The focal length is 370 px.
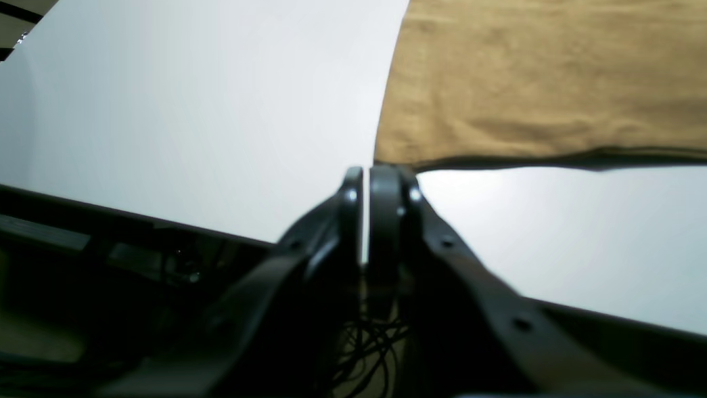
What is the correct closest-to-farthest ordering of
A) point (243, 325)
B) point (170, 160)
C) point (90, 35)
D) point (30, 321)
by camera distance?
1. point (243, 325)
2. point (170, 160)
3. point (90, 35)
4. point (30, 321)

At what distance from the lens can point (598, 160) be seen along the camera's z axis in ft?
0.552

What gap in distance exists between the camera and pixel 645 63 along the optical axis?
18.7cm

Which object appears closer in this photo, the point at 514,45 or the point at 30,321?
the point at 514,45

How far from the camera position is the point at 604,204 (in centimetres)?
15.7

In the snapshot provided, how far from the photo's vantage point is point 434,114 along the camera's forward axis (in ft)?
0.626

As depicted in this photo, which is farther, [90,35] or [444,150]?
[90,35]

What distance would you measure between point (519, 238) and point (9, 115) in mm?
333

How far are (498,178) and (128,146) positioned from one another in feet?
0.691

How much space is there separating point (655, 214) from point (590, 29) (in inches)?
4.60

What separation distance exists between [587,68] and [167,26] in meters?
0.282

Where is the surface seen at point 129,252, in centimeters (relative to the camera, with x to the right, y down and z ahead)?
(-35.7, 8.6, 60.7)

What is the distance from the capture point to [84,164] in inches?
8.89

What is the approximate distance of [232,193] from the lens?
195 millimetres

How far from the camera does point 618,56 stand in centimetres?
19.2

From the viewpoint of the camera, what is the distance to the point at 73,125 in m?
0.245

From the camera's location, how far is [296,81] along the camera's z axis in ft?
0.744

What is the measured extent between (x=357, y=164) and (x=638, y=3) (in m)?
0.194

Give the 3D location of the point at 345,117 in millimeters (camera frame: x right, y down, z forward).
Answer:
(-4, -45, 205)

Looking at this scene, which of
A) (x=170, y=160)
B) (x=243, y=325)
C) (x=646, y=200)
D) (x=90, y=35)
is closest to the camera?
(x=243, y=325)

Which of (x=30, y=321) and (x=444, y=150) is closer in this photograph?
(x=444, y=150)

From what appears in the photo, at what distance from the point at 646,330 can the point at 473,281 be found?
0.384 feet

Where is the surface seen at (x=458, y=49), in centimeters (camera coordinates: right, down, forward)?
(6.1, -8.7, 21.2)
